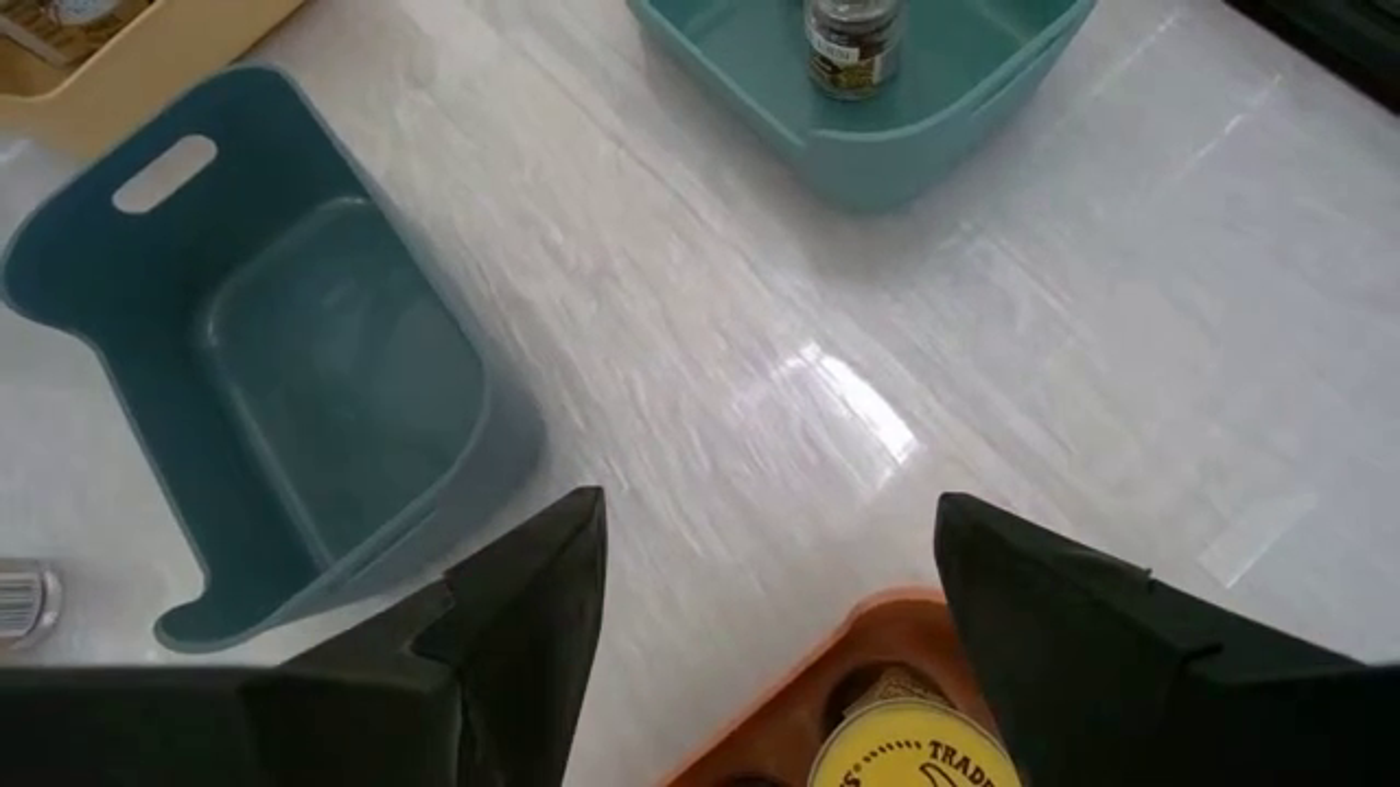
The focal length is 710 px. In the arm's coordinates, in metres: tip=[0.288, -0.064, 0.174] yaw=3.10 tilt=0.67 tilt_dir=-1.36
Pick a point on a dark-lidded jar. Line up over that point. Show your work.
Dark-lidded jar: at (854, 79)
Going straight down, the gripper lands at: (826, 573)
Gap right in the image: about 0.022 m
Gap up in the image: about 0.204 m
Image right, in the arm's axes = (cos(yaw), sin(yaw)) = (cos(3.10), sin(3.10)) = (-0.999, 0.042)
Image up, in the arm's axes = (-sin(yaw), cos(yaw)) = (-0.042, -0.999)
Move = gap right * image right + gap up * image up = 0.022 * (-0.999, 0.042) + 0.204 * (-0.042, -0.999) = (-0.031, -0.203) m
Target = tip + move = (0.288, -0.064) + (-0.031, -0.203) = (0.257, -0.267) m
Length of the move = sqrt((-0.031)^2 + (-0.203)^2) = 0.205 m
Lined up already (within 0.02 m)? 0.205 >= 0.02, so no
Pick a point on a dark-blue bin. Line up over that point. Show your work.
Dark-blue bin: at (333, 414)
Going straight down, the gripper lands at: (826, 573)
Gap right in the image: about -0.221 m
Gap up in the image: about 0.071 m
Image right, in the arm's axes = (cos(yaw), sin(yaw)) = (cos(3.10), sin(3.10)) = (-0.999, 0.042)
Image up, in the arm's axes = (-sin(yaw), cos(yaw)) = (-0.042, -0.999)
Move = gap right * image right + gap up * image up = -0.221 * (-0.999, 0.042) + 0.071 * (-0.042, -0.999) = (0.218, -0.080) m
Target = tip + move = (0.288, -0.064) + (0.218, -0.080) = (0.506, -0.144) m
Length of the move = sqrt(0.218^2 + (-0.080)^2) = 0.232 m
Lined up already (within 0.02 m)? 0.232 >= 0.02, so no
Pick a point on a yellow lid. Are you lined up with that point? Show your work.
Yellow lid: at (906, 744)
Going straight down, the gripper lands at: (826, 573)
Gap right in the image: about 0.021 m
Gap up in the image: about -0.043 m
Image right, in the arm's axes = (cos(yaw), sin(yaw)) = (cos(3.10), sin(3.10)) = (-0.999, 0.042)
Image up, in the arm's axes = (-sin(yaw), cos(yaw)) = (-0.042, -0.999)
Move = gap right * image right + gap up * image up = 0.021 * (-0.999, 0.042) + (-0.043) * (-0.042, -0.999) = (-0.019, 0.044) m
Target = tip + move = (0.288, -0.064) + (-0.019, 0.044) = (0.269, -0.020) m
Length of the move = sqrt((-0.019)^2 + 0.044^2) = 0.048 m
Lined up (within 0.02 m)? 0.048 >= 0.02, so no
